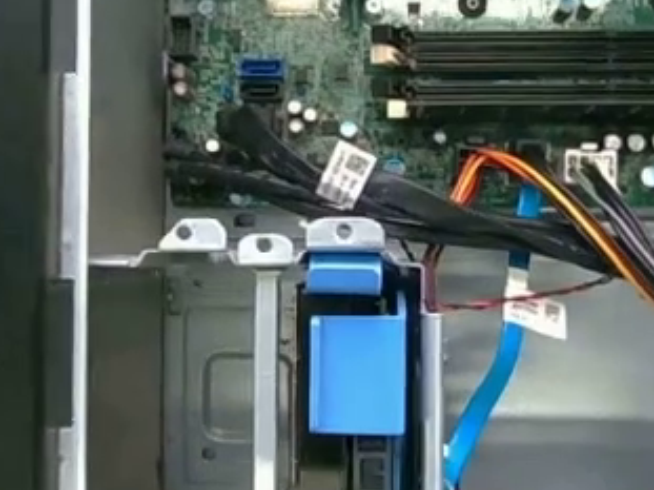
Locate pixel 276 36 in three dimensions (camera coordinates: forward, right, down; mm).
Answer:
(329, -20, -83)

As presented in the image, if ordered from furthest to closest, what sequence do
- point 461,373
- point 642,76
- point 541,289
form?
point 461,373, point 642,76, point 541,289

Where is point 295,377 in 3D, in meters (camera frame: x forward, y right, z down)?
(0.192, -0.007, 0.030)

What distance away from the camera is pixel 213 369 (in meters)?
0.345

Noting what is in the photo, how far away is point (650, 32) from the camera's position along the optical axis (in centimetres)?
31.4

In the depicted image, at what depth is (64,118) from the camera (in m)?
0.180

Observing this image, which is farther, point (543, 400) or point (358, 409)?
point (543, 400)

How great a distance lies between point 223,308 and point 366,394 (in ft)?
0.549

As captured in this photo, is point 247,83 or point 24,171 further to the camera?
point 247,83

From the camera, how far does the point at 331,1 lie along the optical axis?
328 mm

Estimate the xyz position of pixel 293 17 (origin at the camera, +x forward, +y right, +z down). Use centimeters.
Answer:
(32.9, -1.3, -9.0)

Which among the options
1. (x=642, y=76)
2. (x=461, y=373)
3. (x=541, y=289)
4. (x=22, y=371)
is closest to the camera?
(x=22, y=371)

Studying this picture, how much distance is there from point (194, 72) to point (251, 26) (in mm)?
29

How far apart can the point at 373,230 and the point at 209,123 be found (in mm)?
161

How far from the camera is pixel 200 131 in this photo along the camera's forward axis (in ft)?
1.080

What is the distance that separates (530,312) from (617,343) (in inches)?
3.23

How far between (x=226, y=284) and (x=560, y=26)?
168 mm

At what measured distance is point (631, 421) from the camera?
0.337 m

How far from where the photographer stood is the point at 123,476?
278mm

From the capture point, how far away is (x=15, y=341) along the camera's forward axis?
17.4cm

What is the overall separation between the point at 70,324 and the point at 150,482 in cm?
15.6

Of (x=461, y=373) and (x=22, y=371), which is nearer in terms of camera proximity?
(x=22, y=371)

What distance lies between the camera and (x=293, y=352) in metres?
0.194
